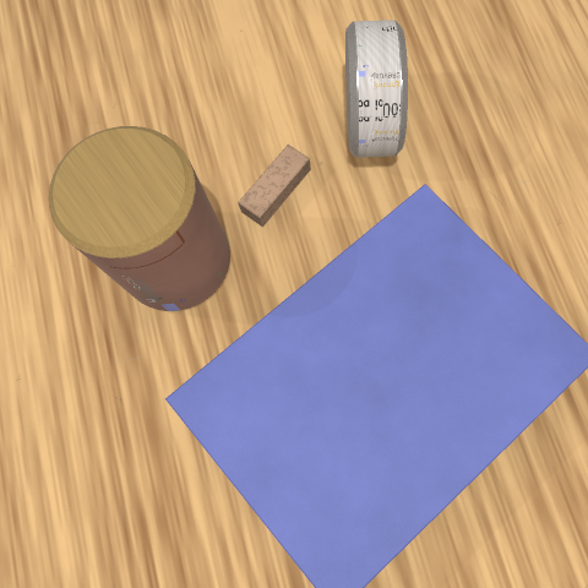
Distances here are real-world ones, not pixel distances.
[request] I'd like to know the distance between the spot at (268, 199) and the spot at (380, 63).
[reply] 11 cm
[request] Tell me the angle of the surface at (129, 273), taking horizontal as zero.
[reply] 90 degrees
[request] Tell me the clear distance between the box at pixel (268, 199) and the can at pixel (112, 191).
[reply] 2 cm
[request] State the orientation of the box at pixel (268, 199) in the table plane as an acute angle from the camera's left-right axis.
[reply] 52 degrees
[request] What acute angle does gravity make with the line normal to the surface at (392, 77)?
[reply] 26 degrees
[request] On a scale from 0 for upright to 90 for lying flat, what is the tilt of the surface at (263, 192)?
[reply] 90 degrees
